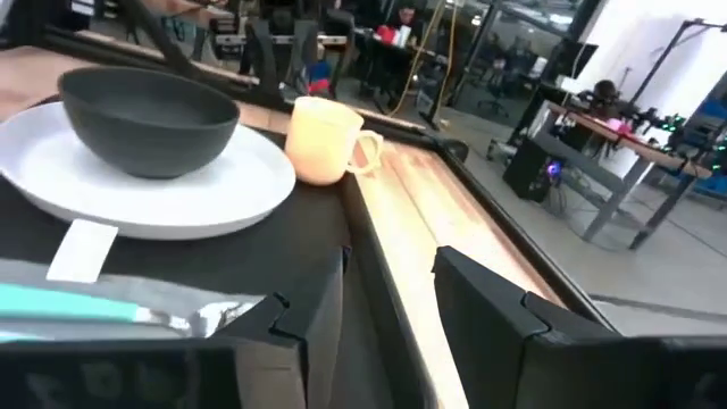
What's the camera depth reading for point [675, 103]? Close to 382.4 centimeters.
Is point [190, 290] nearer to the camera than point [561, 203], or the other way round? Point [190, 290] is nearer the lens.
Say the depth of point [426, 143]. About 79.6 centimeters from the camera.
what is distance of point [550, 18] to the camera 421.3 centimeters, roughly.
